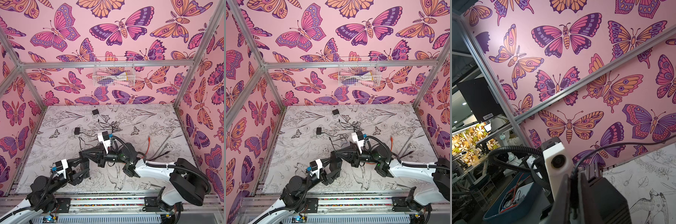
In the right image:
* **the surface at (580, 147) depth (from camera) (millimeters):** 660
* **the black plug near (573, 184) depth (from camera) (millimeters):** 89
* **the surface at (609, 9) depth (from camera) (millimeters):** 505
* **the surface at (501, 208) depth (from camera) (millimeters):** 702
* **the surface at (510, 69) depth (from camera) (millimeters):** 658
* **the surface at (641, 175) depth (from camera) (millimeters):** 443
